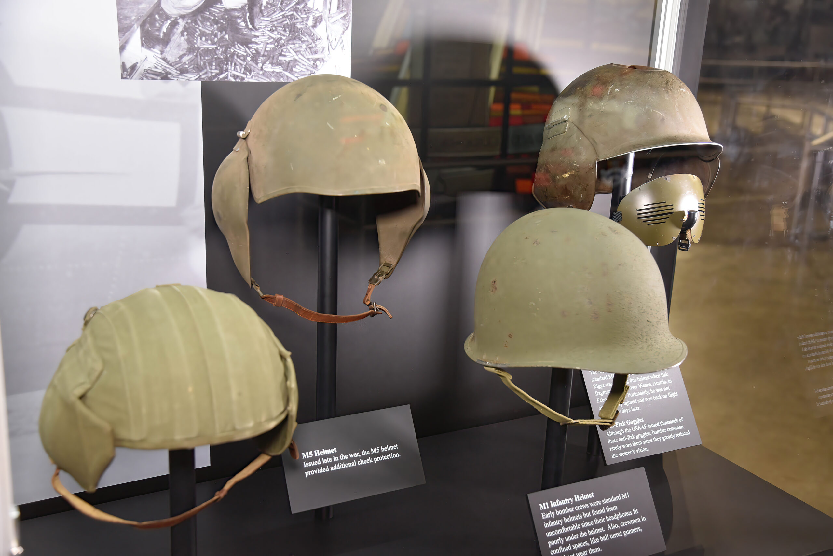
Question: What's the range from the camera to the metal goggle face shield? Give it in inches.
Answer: 41.3in.

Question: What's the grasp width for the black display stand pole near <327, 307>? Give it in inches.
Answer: 1.1in.

